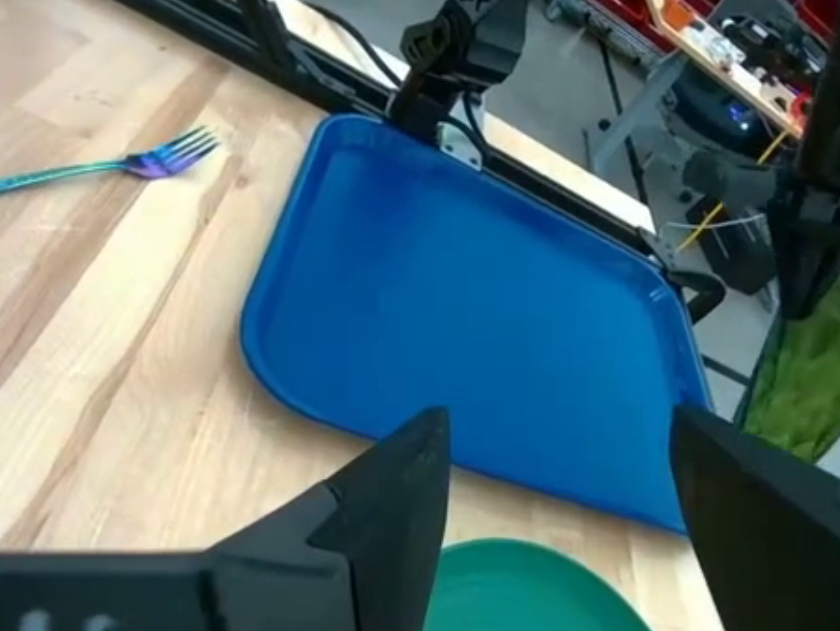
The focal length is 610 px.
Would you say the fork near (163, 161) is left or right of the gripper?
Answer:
Left.
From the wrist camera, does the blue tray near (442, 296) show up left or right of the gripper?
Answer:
Left.
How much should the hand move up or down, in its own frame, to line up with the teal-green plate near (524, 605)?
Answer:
Down 23.9 cm.
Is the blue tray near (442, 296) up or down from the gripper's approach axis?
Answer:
Down.
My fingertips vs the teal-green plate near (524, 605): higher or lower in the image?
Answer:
Higher.
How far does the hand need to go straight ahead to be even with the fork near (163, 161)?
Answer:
34.8 cm.
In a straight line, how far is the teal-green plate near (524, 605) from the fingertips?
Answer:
30.9 cm.
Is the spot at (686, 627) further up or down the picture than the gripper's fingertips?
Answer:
Down.
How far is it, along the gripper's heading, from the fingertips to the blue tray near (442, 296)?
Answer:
39.1 cm.
